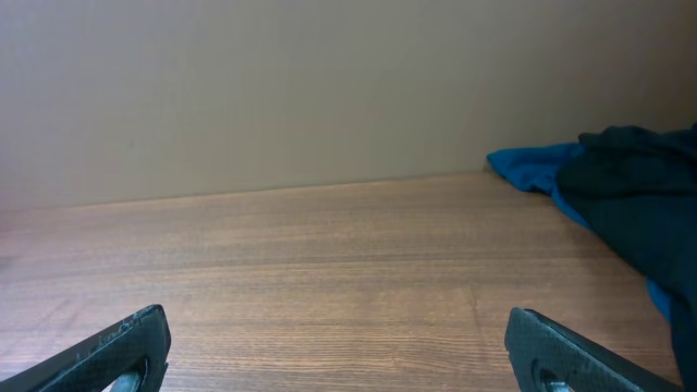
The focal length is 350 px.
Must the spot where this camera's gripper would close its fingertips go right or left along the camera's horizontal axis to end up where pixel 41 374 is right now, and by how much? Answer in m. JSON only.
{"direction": "left", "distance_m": 0.051}

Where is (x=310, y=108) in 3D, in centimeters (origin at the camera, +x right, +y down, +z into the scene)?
(-5.5, -13.9, 56.7)

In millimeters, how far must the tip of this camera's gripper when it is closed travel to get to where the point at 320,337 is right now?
257

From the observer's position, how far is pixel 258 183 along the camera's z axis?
0.644m

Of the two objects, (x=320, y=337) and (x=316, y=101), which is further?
(x=316, y=101)

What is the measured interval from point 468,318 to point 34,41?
0.718m

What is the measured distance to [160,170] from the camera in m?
0.643

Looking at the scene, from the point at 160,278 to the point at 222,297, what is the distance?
0.108m

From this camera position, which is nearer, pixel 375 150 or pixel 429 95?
pixel 429 95

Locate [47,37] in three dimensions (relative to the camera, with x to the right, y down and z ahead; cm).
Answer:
(-45.4, -24.0, 53.4)

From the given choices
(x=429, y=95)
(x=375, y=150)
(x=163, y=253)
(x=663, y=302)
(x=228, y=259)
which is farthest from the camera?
(x=375, y=150)

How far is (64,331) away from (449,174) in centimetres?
56.6

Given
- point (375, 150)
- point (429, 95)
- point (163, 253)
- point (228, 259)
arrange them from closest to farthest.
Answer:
point (228, 259) → point (163, 253) → point (429, 95) → point (375, 150)

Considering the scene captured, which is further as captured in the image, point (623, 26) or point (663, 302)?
point (623, 26)

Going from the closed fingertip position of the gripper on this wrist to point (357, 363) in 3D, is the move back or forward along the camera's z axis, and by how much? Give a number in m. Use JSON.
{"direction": "forward", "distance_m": 0.206}

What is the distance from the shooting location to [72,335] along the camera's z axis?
0.374 metres

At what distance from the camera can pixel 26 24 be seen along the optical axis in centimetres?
52.4

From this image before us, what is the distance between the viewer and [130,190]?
670 millimetres

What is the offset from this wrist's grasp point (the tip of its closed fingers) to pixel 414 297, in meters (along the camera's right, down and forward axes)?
(0.071, 0.071, 0.266)

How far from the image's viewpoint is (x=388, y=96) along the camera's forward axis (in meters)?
0.549

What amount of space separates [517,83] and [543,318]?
52.7 centimetres

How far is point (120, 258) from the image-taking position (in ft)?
1.653

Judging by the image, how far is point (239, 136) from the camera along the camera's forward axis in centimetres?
59.9

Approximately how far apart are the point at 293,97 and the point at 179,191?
0.293m

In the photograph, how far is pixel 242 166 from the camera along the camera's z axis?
0.628 meters

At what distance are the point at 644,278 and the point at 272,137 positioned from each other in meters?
0.518

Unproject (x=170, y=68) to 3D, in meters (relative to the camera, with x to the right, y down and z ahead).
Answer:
(-0.273, -0.198, 0.549)
